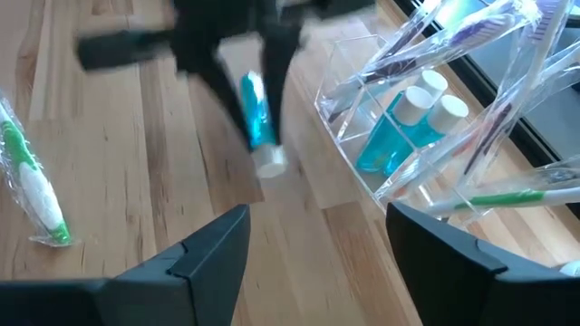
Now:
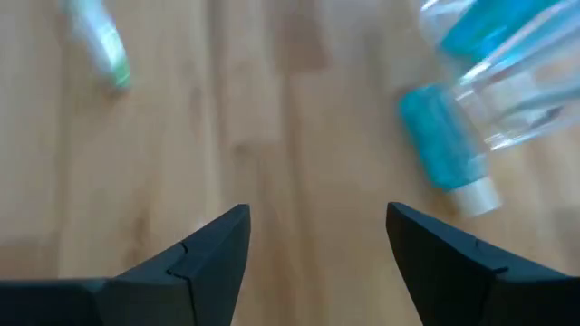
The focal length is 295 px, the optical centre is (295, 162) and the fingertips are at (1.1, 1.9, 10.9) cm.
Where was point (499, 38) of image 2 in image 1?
[396, 161]
